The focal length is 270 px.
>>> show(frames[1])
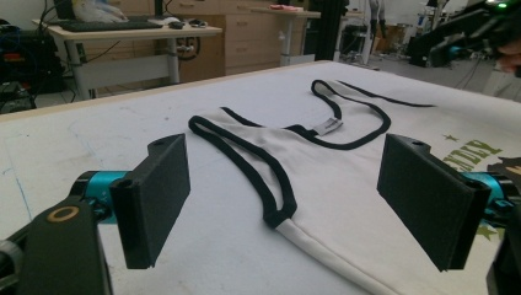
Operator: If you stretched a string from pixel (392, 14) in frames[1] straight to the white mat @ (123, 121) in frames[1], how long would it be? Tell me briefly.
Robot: 393.3cm or so.
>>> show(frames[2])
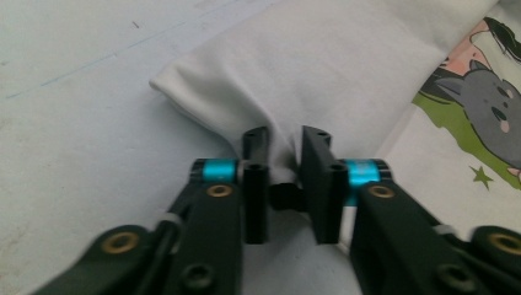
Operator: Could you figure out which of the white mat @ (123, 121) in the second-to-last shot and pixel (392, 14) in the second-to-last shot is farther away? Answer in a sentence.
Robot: Pixel (392, 14) in the second-to-last shot is deeper.
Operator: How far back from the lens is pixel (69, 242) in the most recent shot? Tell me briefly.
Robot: 8.8cm or so.
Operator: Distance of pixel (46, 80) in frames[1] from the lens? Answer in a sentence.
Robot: It's roughly 176.9cm from the lens.
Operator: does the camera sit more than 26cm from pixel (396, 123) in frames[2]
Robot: No
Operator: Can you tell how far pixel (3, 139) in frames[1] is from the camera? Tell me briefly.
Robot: Somewhere near 25.3cm.
